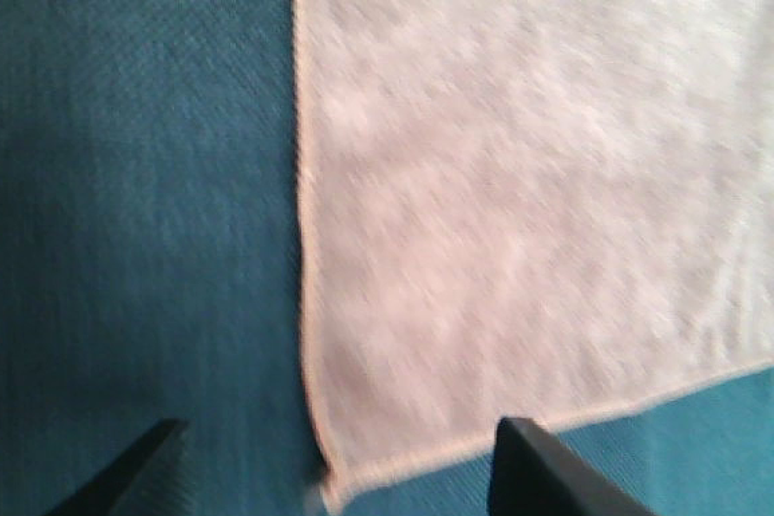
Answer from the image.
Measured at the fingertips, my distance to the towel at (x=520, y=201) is 5 inches.
